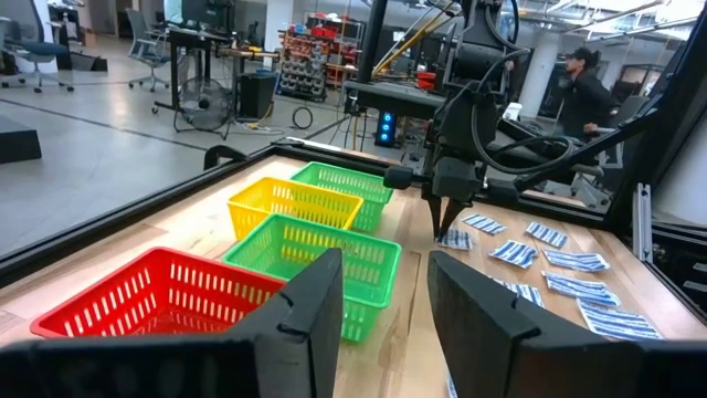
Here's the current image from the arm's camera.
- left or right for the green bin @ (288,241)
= left
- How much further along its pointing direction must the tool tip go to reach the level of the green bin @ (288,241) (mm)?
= 291
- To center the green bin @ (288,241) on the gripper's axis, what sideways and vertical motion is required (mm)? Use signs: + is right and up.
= (-92, -135)
